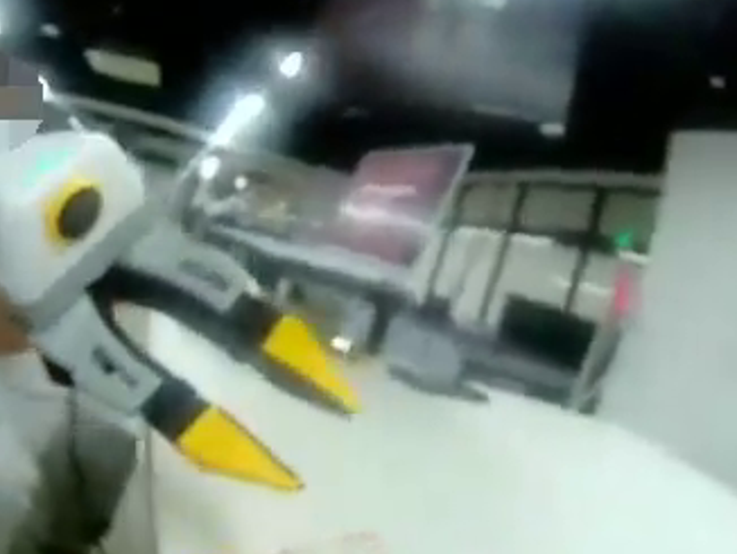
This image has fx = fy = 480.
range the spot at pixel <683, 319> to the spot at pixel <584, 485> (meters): 2.76
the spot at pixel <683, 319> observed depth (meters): 2.59
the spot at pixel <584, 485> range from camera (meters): 0.48
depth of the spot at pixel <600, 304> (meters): 3.34
